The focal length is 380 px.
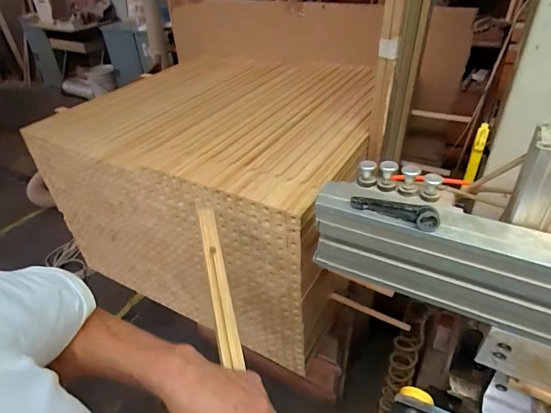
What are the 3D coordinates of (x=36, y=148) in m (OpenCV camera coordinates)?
(-0.611, -0.149, 0.962)

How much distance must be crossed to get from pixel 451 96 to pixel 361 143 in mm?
618

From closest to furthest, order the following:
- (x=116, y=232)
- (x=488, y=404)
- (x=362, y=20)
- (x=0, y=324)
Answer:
(x=0, y=324), (x=488, y=404), (x=116, y=232), (x=362, y=20)

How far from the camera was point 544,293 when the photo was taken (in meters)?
0.35

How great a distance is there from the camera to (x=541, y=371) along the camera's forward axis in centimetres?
41.3

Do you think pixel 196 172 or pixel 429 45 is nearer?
pixel 196 172

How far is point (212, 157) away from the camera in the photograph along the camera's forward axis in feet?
2.37

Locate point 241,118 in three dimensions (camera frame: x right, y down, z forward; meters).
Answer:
(-0.080, -0.207, 0.886)

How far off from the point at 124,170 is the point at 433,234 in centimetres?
63.2

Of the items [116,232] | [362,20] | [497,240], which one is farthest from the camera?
[362,20]

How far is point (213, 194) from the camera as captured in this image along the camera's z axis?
0.66 m

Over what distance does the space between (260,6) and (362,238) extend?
43.20 inches

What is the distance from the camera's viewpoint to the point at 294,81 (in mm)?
1126

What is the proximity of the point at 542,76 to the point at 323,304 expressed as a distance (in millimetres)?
592

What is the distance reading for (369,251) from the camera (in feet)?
1.43

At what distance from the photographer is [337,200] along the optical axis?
441 mm

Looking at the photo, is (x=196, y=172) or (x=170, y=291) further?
(x=170, y=291)

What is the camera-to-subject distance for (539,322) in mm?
377

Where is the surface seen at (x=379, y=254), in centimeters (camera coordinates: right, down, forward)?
(12.0, 5.6, 43.2)

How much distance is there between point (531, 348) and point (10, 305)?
494mm

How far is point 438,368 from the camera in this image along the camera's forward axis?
98.4 cm

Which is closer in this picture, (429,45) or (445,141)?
(429,45)

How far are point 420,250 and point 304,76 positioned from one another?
875 millimetres
